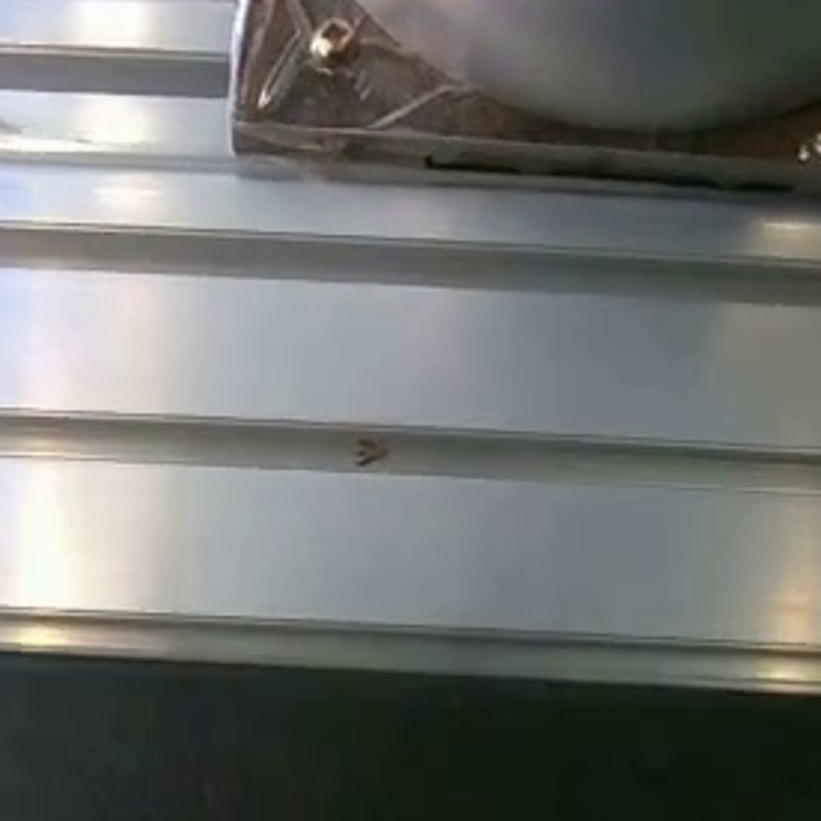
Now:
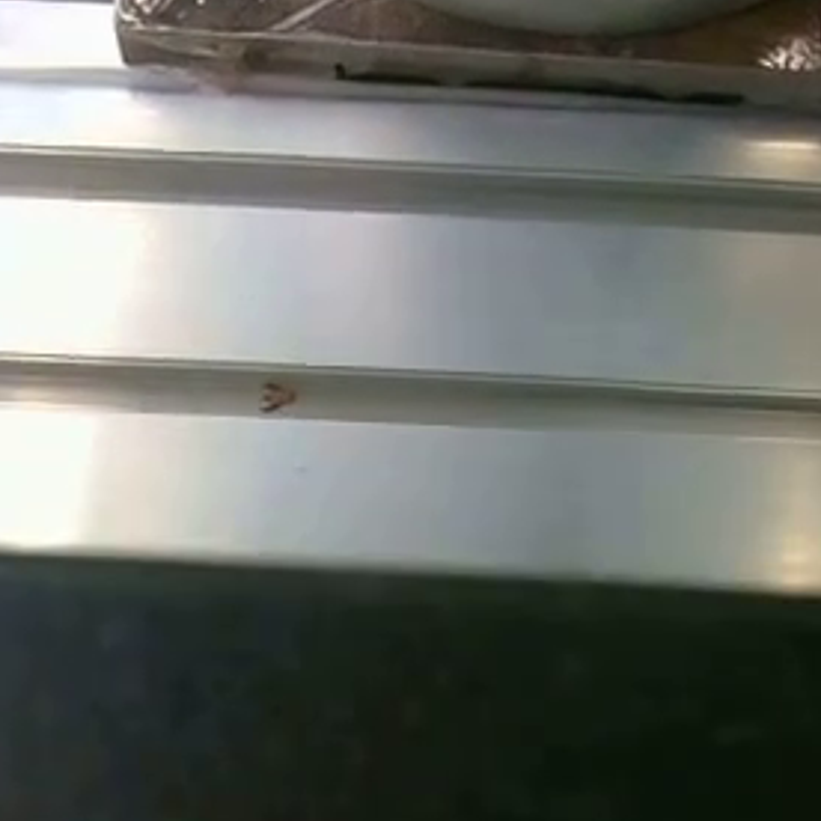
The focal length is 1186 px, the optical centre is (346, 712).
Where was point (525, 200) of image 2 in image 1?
[592, 277]
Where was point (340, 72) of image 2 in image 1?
[429, 162]
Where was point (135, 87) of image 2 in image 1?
[242, 174]
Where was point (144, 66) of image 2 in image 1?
[251, 156]
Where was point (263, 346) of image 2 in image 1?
[357, 408]
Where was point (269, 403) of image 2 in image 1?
[362, 458]
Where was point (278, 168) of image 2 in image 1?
[370, 247]
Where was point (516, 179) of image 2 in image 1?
[584, 259]
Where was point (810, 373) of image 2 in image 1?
out of view
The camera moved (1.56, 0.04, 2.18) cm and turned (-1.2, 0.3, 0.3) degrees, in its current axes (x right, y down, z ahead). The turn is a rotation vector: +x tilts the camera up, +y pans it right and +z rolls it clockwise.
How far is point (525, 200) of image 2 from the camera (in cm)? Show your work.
Match in image 1: (592, 277)
Lens distortion: small
With the camera's turn undone = (592, 277) rotated by (1.2, -0.3, -0.3) degrees = (585, 248)
Shift in x = 585 - 525 = 60 px
Pixels from centre = 585 - 346 = 239 px
Depth = (focal length * move right - pixels from centre * move ahead) / shift = (1186 * 1.56 - 239 * 2.18) / 60 = (1850.16 - 521.02) / 60 = 1329.14 / 60 = 22.2 cm
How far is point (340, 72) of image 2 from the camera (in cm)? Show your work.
Match in image 1: (429, 162)
Lens distortion: small
With the camera's turn undone = (429, 162) rotated by (1.2, -0.3, -0.3) degrees = (421, 131)
Shift in x = 421 - 340 = 81 px
Pixels from centre = 421 - 346 = 75 px
Depth = (focal length * move right - pixels from centre * move ahead) / shift = (1186 * 1.56 - 75 * 2.18) / 81 = (1850.16 - 163.5) / 81 = 1686.66 / 81 = 20.8 cm
